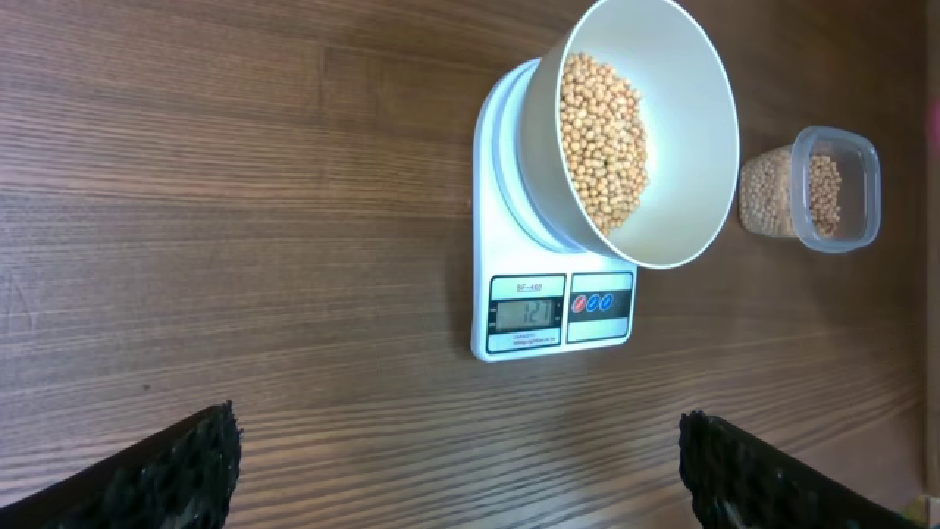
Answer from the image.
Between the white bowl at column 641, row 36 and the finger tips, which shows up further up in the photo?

The white bowl at column 641, row 36 is further up in the photo.

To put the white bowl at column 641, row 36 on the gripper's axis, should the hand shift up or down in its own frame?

Move the gripper up.

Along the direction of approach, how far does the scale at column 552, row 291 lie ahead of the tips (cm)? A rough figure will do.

24 centimeters along the approach axis.

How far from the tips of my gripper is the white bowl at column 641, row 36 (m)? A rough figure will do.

The gap is 0.31 meters.

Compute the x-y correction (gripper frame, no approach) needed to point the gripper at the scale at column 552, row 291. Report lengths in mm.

Go 60 millimeters to the right and 99 millimeters down.

